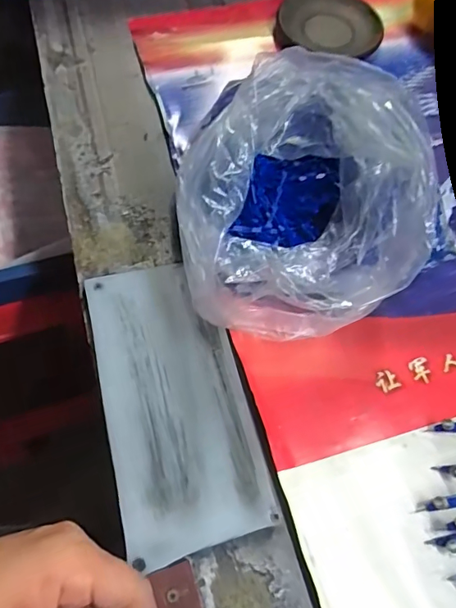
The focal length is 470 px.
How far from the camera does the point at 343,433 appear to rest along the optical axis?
1.035 ft

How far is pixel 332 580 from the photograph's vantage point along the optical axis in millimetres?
269

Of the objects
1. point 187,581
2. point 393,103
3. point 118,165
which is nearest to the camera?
point 187,581

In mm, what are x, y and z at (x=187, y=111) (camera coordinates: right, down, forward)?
(-40, -188, 455)

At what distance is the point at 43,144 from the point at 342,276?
484mm

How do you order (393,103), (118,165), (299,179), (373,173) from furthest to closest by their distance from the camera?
1. (118,165)
2. (299,179)
3. (373,173)
4. (393,103)

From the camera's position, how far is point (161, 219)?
392 millimetres

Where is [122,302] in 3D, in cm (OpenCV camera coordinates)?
(-7.7, -0.1, 34.0)

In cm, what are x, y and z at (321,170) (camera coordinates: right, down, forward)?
(7.4, -10.7, 37.3)

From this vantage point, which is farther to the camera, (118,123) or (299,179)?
(118,123)

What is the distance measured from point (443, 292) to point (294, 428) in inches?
6.65

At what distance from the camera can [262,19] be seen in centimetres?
52.1

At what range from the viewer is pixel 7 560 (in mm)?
200

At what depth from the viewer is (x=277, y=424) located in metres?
0.309

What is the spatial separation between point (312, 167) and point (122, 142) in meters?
0.179

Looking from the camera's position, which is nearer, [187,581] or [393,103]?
[187,581]

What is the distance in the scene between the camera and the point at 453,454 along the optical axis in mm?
310

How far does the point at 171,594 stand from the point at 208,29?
543 mm

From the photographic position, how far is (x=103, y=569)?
0.683 feet

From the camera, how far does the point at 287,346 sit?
33.4 centimetres

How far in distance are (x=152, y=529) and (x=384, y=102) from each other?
30.5 cm

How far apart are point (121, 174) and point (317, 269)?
0.658ft
